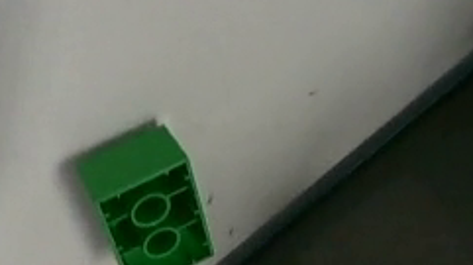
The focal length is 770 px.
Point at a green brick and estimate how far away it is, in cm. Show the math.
Pixel: (138, 183)
Edges: (105, 225), (196, 183)
Span in pixels = √((196 - 105)² + (225 - 183)²) = 100 px
Real span ≈ 3.1 cm
Distance = focal length × real span / span in pixels = 770 × 3.1 / 100 = 23.9 cm
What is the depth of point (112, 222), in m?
0.240
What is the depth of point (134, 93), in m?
0.237
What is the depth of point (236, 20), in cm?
23.4
